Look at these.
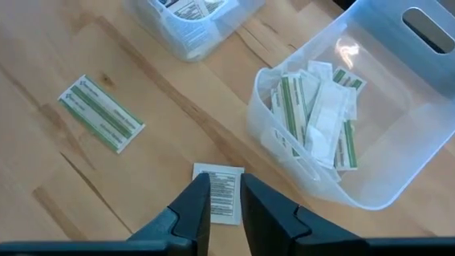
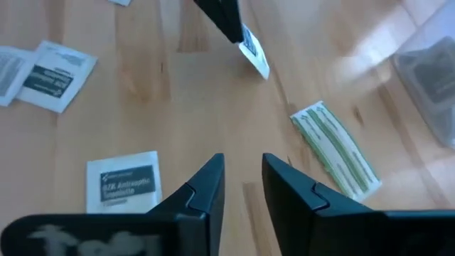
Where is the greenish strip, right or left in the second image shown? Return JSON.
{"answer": "right"}

